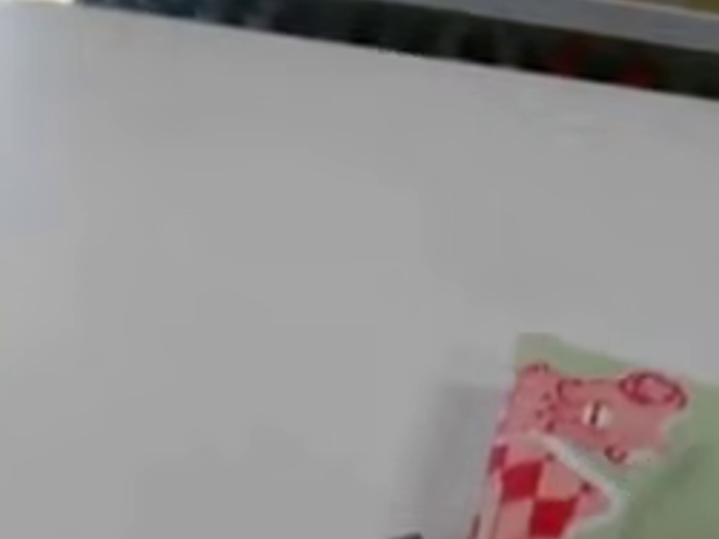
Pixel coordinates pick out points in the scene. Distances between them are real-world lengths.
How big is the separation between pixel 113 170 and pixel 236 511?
192mm

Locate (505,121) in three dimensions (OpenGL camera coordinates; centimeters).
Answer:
(7.3, 7.3, -46.8)

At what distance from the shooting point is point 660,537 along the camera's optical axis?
224 millimetres

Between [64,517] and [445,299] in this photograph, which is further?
[445,299]

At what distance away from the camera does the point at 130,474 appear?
0.852 feet

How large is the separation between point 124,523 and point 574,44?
1.00m

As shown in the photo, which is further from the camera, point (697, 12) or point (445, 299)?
point (697, 12)

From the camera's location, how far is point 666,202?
409 millimetres

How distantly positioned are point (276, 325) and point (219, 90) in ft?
0.63

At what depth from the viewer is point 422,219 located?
381 millimetres

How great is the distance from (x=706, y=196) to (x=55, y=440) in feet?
0.94

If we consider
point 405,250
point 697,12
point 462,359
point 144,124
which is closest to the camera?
point 462,359

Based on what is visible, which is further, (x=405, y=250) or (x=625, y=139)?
(x=625, y=139)

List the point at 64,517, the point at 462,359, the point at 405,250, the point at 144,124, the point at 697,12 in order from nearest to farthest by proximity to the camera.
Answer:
the point at 64,517
the point at 462,359
the point at 405,250
the point at 144,124
the point at 697,12

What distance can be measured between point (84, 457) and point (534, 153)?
0.25 meters

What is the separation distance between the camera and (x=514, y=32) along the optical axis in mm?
1154

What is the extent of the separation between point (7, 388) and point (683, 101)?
14.82 inches

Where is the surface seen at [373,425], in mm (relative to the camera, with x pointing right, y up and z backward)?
(5, -45, -278)

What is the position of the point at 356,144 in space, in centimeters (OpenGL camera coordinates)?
(0.1, 5.5, -43.5)

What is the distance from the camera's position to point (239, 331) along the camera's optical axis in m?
0.31

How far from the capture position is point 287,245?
360 millimetres

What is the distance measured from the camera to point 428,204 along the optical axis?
0.39 m

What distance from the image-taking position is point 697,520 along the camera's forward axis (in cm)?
23.0
